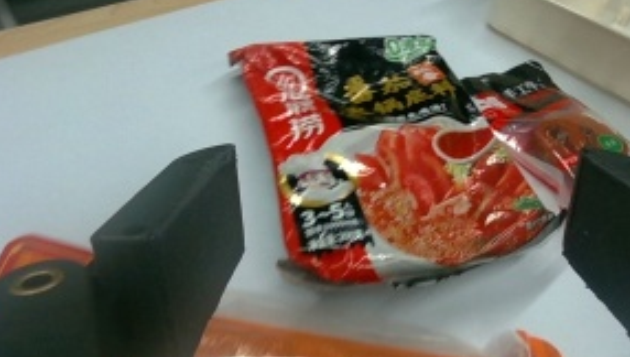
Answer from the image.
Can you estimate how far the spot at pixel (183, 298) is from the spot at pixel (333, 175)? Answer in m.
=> 0.168 meters
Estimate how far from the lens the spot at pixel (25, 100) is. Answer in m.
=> 0.347 meters
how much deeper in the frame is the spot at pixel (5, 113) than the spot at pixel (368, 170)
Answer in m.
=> 0.086 meters
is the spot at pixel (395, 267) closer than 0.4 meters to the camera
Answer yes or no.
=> yes
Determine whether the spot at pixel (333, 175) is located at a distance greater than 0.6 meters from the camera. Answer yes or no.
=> no
